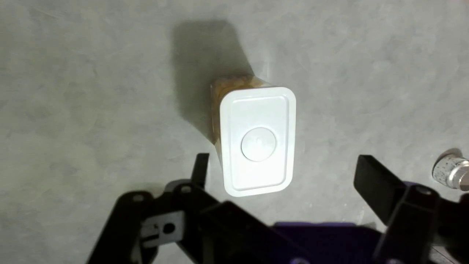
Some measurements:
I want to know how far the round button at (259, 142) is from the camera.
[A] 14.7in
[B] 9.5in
A
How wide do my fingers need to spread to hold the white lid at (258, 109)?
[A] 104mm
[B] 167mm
A
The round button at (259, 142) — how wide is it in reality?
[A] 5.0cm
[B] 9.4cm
A
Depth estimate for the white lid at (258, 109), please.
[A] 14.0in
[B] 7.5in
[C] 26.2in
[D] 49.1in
A
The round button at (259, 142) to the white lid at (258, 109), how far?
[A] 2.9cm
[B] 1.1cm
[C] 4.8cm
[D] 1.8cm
C
